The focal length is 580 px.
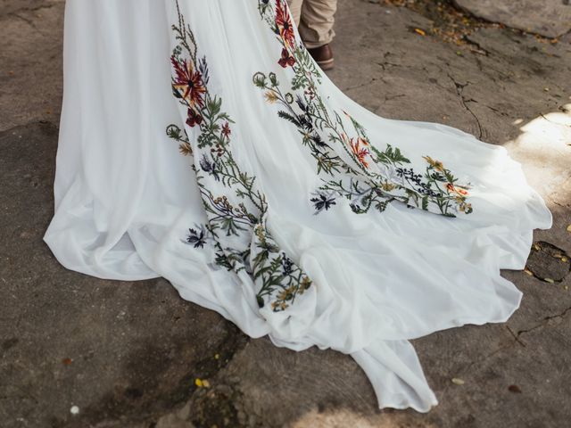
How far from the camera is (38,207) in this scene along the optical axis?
2.22 metres

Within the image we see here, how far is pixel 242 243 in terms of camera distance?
2004 millimetres

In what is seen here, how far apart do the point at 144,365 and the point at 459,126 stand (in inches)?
77.7

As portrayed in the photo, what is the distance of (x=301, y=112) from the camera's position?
81.4 inches

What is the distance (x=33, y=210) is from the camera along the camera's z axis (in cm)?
220

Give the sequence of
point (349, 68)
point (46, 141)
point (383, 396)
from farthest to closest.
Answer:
point (349, 68), point (46, 141), point (383, 396)

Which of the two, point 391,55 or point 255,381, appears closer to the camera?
point 255,381

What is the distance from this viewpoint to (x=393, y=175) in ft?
7.42

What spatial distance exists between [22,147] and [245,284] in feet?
4.38

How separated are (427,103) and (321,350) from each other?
1794 mm

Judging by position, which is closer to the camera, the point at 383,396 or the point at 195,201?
the point at 383,396

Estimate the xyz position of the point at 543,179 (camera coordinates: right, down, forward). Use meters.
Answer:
(1.15, -0.15, 2.57)

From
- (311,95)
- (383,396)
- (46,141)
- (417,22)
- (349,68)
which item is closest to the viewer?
(383,396)

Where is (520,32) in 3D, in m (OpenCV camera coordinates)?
(1.63, -1.26, 4.00)

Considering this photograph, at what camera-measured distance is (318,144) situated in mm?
2123

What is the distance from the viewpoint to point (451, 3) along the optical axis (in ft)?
13.9

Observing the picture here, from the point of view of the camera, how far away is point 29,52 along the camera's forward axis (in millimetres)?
3277

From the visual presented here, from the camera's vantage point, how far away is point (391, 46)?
143 inches

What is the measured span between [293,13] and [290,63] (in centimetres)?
83

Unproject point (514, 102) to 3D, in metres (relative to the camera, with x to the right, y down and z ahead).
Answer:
(1.25, -0.61, 3.15)

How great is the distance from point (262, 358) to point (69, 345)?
586mm

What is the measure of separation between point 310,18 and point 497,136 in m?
1.18

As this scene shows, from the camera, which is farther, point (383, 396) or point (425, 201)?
point (425, 201)
